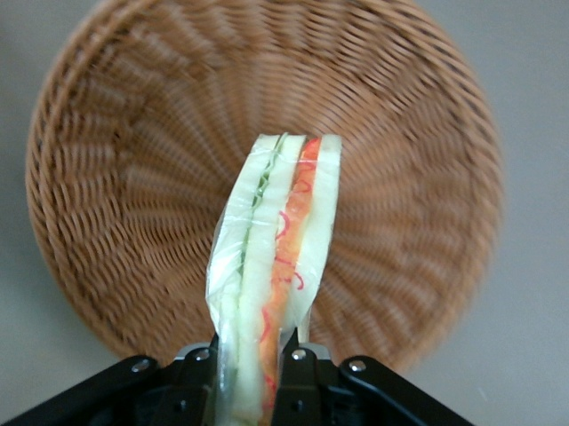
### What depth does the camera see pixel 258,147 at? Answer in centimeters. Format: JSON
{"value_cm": 17.1}

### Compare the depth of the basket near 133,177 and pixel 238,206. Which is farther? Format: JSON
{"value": "basket near 133,177"}

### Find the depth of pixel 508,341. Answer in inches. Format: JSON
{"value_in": 11.5}

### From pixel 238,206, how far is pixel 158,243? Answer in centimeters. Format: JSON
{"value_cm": 13.6}

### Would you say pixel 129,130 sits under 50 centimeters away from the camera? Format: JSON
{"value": true}

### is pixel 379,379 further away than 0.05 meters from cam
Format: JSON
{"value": true}

